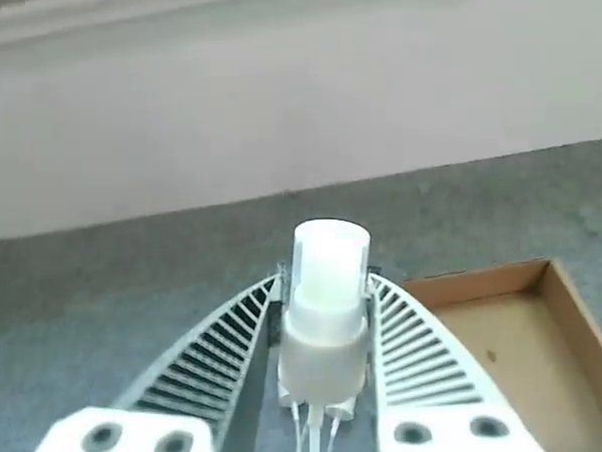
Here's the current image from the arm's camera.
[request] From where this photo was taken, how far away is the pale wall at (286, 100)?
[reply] About 47.8 cm.
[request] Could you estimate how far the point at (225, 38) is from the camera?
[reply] About 42.8 cm.
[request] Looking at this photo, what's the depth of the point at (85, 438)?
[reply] About 7.4 cm.
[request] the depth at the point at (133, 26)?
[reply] About 41.5 cm.
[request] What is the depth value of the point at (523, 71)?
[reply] About 47.0 cm.
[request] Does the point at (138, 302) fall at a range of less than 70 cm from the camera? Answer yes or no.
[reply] Yes.
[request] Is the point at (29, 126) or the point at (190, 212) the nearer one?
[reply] The point at (29, 126).
